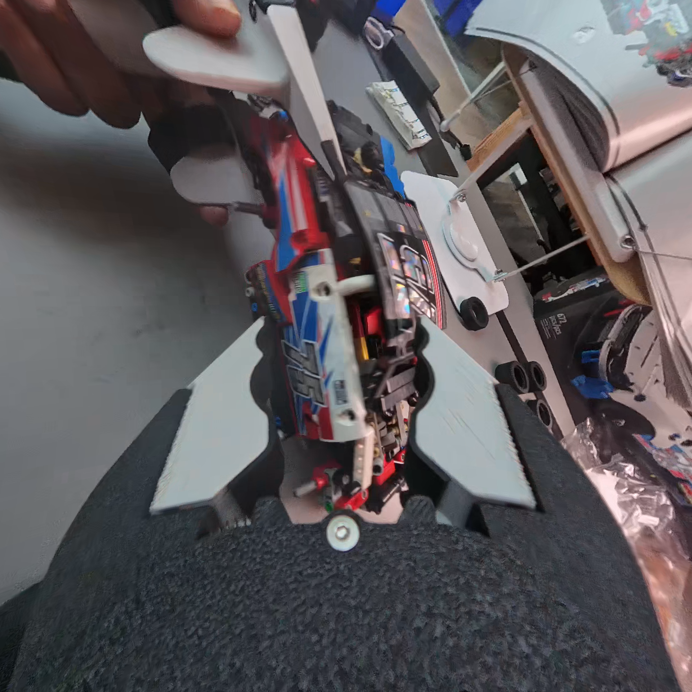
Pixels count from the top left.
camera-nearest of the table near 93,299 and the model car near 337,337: the model car
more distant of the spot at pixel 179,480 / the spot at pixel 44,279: the spot at pixel 44,279
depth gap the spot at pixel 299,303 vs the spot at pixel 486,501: 7 cm
